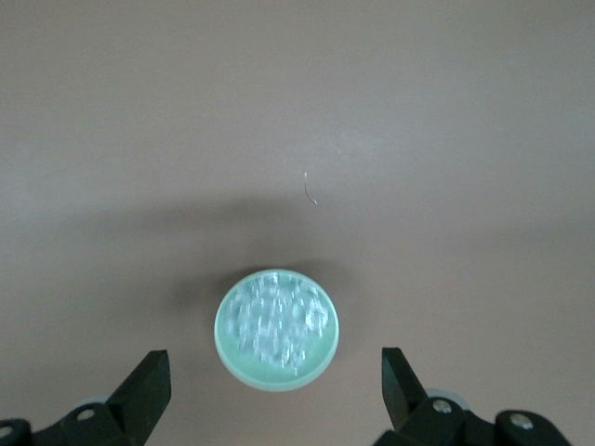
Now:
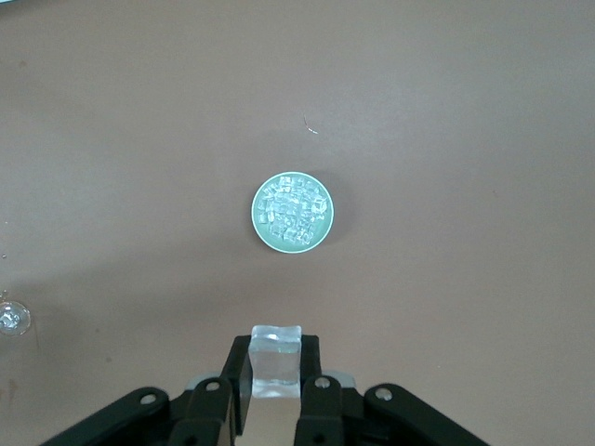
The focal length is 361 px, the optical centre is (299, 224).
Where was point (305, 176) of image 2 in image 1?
[297, 275]
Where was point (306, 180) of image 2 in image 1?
[298, 282]
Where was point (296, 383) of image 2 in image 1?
moved
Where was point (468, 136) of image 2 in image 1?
[531, 224]
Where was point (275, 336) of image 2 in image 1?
moved
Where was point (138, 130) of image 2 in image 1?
[53, 181]
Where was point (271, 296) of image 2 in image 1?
[237, 428]
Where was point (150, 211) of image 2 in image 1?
[65, 300]
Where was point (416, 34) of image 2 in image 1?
[474, 77]
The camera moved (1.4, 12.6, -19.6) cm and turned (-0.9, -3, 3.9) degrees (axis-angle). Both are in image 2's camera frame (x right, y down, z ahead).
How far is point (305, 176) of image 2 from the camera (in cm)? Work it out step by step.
Same point in image 1: (297, 275)
Lens distortion: small
With the camera's turn undone = (297, 275) rotated by (0.9, 3, -3.9) degrees = (319, 269)
Disparity in y = 269 − 176 = 93 px
Pixels from centre = 269 − 224 = 45 px
Depth = (focal length × move down − pixels from centre × move ahead) / disparity = (361 × 12.6 − 45 × (-19.6)) / 93 = (4548.6 − (-882)) / 93 = 5430.6 / 93 = 58.4 cm
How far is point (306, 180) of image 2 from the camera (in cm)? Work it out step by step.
Same point in image 1: (298, 282)
Lens distortion: small
With the camera's turn undone = (298, 282) rotated by (0.9, 3, -3.9) degrees = (321, 276)
Disparity in y = 276 − 180 = 96 px
Pixels from centre = 276 − 224 = 52 px
Depth = (focal length × move down − pixels from centre × move ahead) / disparity = (361 × 12.6 − 52 × (-19.6)) / 96 = (4548.6 − (-1019.2)) / 96 = 5567.8 / 96 = 58.0 cm
